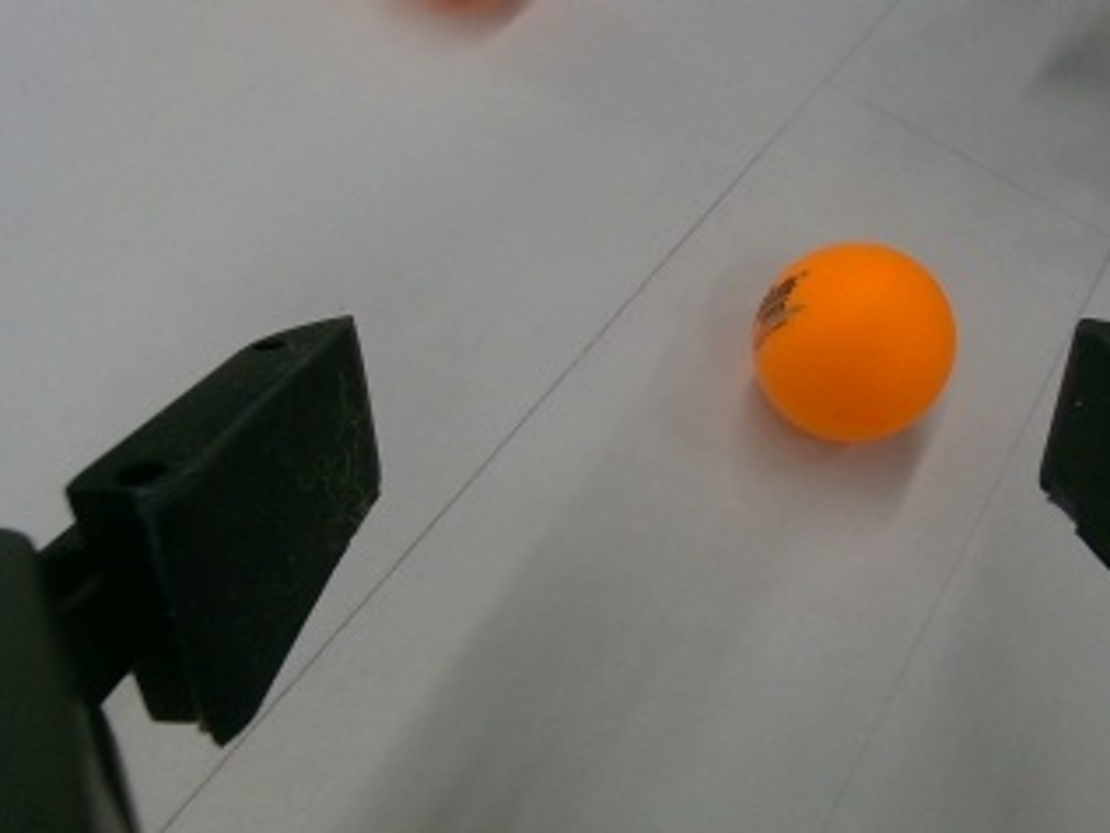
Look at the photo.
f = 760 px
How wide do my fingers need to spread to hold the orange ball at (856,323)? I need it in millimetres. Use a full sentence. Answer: Measured across, the orange ball at (856,323) comes to 38 millimetres.
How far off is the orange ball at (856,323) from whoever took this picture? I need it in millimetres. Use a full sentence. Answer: In this image, the depth of the orange ball at (856,323) is roughly 138 millimetres.
